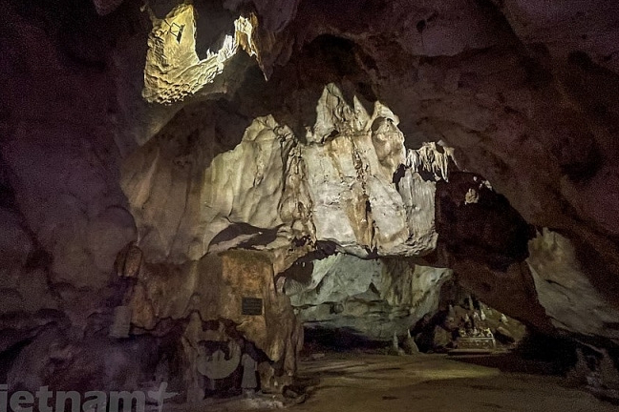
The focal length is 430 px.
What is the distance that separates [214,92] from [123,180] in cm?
160

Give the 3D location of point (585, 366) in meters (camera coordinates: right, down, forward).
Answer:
(4.60, 2.68, 7.40)

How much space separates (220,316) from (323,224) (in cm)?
246

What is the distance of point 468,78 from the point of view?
4666 millimetres

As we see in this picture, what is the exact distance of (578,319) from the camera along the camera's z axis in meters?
6.46

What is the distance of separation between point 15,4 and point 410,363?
10364 millimetres

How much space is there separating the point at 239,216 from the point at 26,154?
315 cm

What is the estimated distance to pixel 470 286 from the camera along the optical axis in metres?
8.60

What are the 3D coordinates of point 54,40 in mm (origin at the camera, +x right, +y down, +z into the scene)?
(-2588, -1686, 4320)

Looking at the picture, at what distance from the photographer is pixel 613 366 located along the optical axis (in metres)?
6.74

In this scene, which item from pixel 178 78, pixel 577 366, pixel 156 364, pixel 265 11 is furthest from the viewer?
pixel 577 366

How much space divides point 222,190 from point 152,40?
2786mm

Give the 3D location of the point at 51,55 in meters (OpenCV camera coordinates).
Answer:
(-2.65, -1.54, 4.36)

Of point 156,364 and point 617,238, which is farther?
point 156,364

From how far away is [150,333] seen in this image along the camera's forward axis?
20.3 feet

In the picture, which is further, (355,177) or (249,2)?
(355,177)

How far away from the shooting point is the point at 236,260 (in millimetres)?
7496

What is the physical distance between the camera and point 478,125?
5135mm

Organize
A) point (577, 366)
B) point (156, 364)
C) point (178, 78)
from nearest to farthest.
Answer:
1. point (178, 78)
2. point (156, 364)
3. point (577, 366)

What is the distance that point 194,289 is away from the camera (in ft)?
22.0

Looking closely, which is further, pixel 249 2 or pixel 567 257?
pixel 567 257

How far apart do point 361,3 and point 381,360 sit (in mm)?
9740

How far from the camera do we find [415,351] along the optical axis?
13.6m
